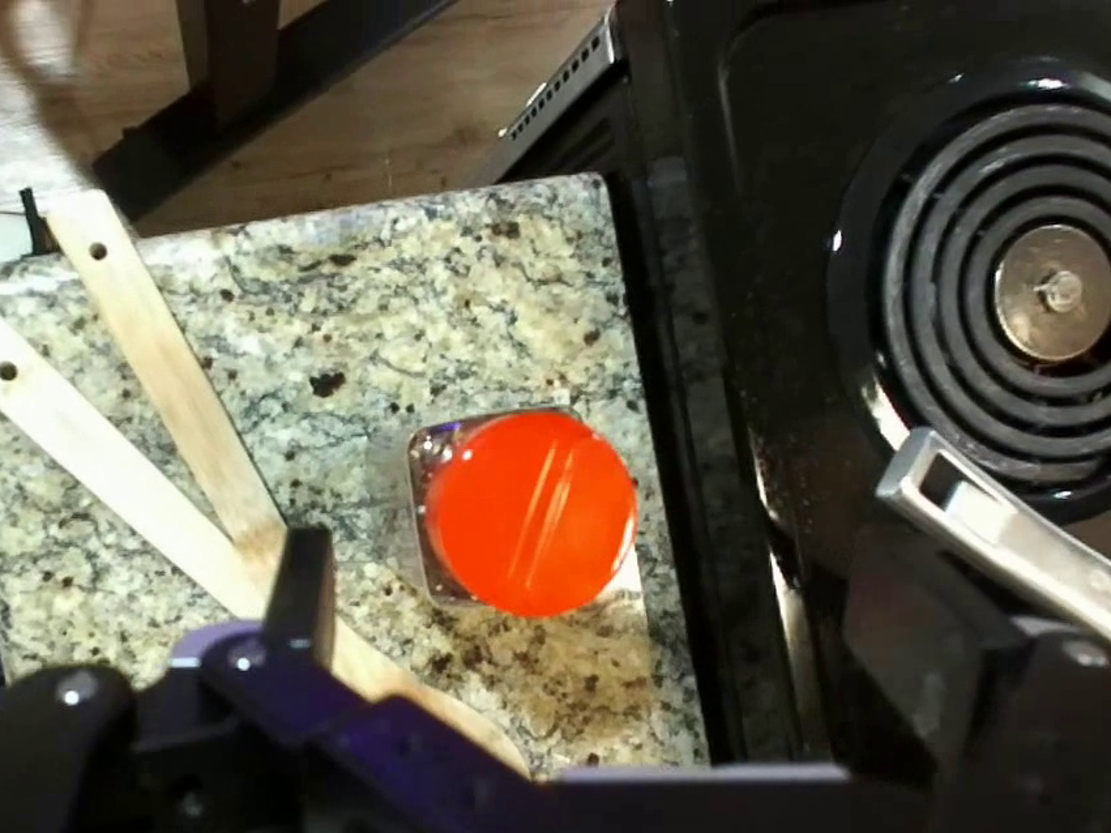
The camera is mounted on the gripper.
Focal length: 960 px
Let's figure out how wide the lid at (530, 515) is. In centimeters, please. around 5 centimeters
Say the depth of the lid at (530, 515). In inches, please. around 10 inches
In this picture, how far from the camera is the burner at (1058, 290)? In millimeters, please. around 373 millimeters
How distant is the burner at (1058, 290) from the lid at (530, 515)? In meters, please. around 0.26 meters
